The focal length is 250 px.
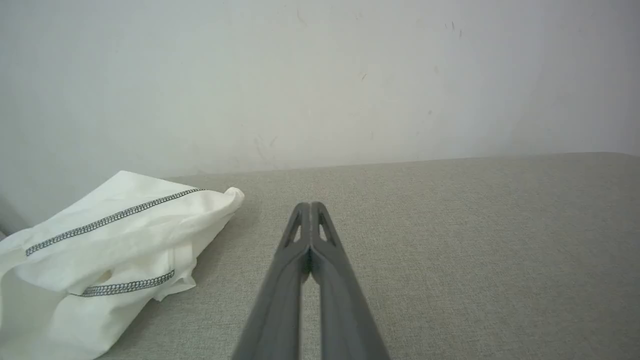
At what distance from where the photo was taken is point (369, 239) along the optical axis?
27.9 cm

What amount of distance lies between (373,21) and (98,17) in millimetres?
495

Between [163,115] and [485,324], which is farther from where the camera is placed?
[163,115]

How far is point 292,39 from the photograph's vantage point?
0.45 metres

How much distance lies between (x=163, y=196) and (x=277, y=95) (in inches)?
12.90

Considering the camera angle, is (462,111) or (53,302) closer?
(53,302)

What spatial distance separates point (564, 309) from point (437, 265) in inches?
4.23

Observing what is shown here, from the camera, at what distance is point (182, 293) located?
0.790 feet

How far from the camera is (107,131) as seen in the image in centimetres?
53.4

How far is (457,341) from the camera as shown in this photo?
0.19 meters

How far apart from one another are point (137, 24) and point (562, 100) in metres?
0.90

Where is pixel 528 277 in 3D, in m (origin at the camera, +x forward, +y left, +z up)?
(0.228, -0.201, -0.084)

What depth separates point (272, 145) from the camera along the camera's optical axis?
57.4cm

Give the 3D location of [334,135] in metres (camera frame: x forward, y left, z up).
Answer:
(0.565, -0.033, 0.128)

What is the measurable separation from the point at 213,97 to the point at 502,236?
1.790 feet

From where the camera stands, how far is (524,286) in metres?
0.22

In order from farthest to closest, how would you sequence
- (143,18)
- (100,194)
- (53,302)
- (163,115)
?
(163,115), (143,18), (100,194), (53,302)

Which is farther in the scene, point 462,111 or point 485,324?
point 462,111

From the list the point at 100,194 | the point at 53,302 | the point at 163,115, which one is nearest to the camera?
the point at 53,302

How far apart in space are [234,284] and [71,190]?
2.292ft

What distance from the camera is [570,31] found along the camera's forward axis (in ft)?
1.49

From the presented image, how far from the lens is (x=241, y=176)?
437 millimetres

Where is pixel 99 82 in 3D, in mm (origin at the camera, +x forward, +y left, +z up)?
(474, 447, 219)
